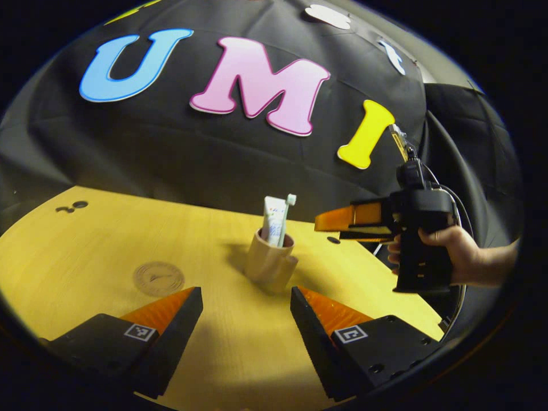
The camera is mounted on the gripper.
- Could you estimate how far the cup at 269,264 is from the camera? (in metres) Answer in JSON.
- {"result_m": 0.273}
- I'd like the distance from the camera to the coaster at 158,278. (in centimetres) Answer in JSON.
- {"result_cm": 22.4}
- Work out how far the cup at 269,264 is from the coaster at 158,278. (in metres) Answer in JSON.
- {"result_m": 0.180}
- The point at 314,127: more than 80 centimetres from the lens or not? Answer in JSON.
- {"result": false}
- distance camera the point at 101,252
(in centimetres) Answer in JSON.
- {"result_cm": 20.7}
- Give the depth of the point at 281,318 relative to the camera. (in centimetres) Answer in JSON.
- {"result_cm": 22.7}
